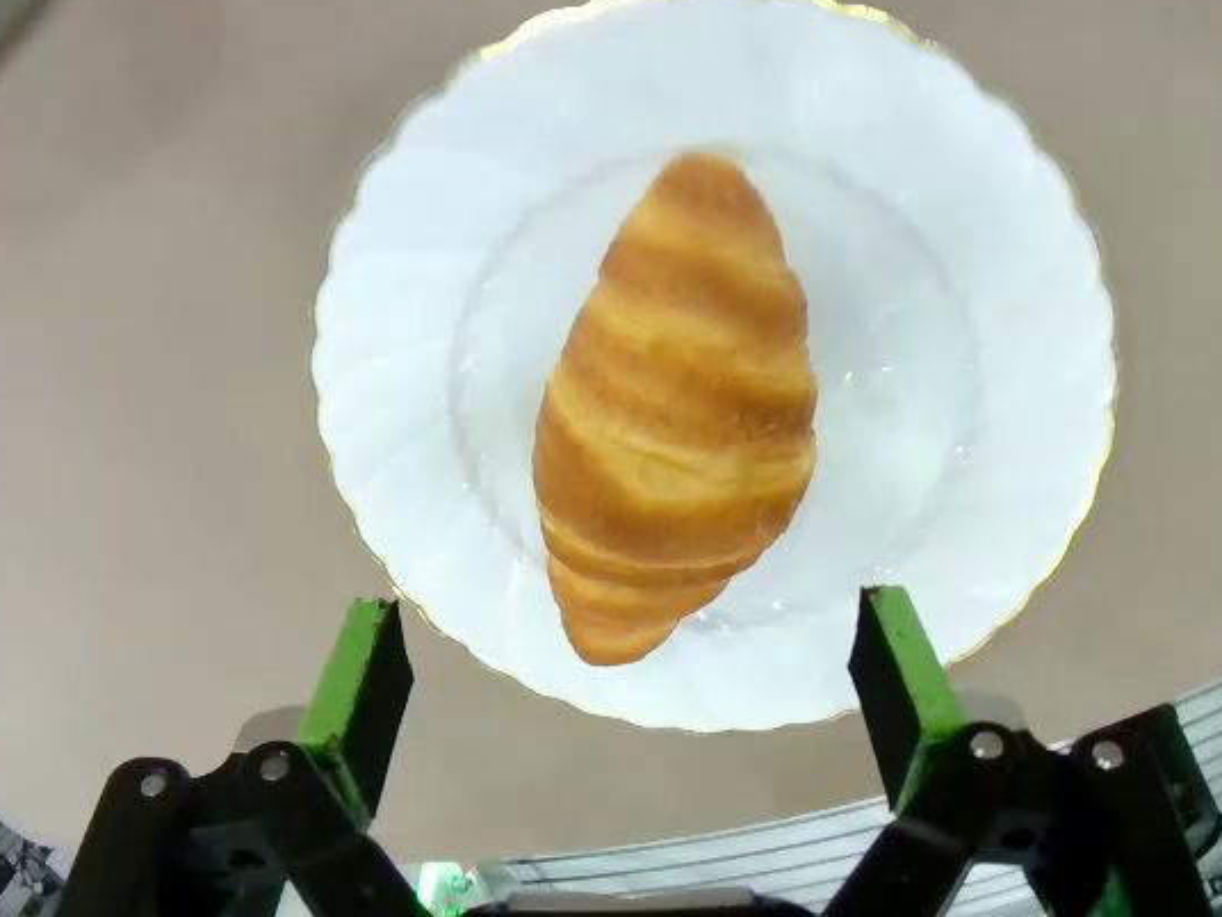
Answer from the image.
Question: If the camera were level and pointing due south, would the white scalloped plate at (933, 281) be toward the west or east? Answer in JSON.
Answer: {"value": "west"}

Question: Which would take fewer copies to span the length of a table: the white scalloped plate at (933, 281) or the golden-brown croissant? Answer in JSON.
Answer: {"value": "the white scalloped plate"}

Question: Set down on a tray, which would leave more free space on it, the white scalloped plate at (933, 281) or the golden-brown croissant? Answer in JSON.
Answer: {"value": "the golden-brown croissant"}

